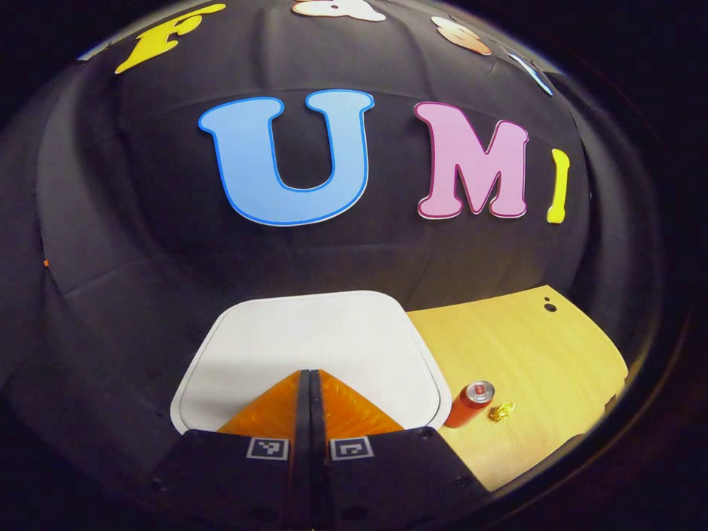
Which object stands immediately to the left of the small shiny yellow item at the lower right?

It is a red drink can.

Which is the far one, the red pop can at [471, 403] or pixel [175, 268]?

pixel [175, 268]

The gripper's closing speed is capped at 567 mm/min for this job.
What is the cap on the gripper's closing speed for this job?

The closing speed is capped at 567 mm/min.

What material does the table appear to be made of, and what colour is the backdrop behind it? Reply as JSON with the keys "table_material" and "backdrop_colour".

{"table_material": "wood", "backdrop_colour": "black"}

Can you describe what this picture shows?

A fisheye view shows a gripper with orange fingers in front of a light wooden table holding a white rounded board or tray, a red can and a small crumpled yellow item, with colourful letters on a black curtain behind.

